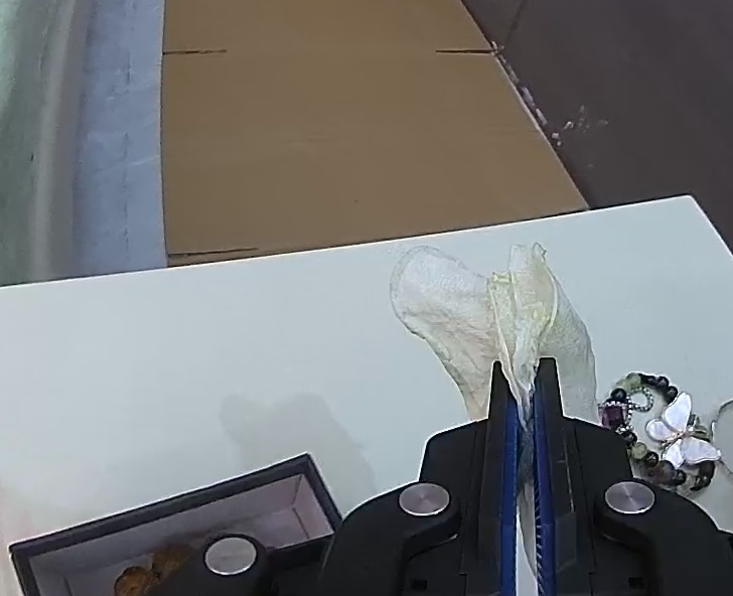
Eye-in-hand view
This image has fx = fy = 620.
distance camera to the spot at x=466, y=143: 1053mm
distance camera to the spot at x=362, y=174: 970mm
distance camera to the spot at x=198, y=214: 868mm
